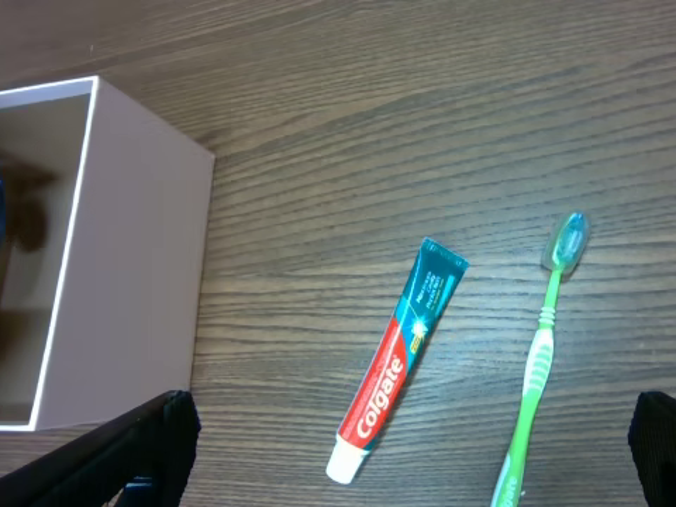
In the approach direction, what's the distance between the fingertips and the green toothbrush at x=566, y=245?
The green toothbrush at x=566, y=245: 6.2 inches.
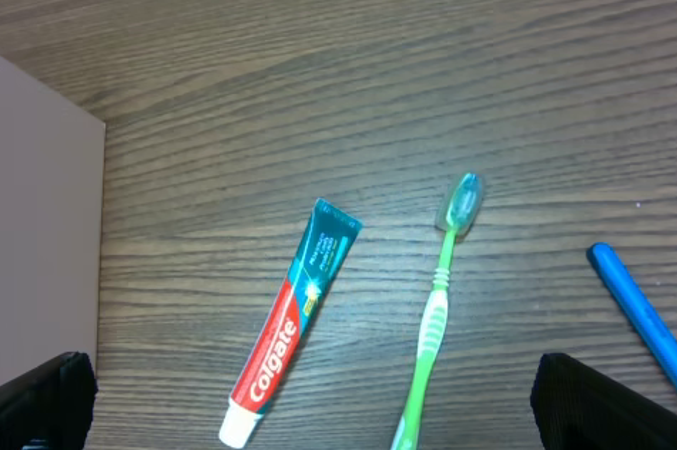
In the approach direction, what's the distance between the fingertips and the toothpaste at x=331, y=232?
The toothpaste at x=331, y=232: 6.7 inches.
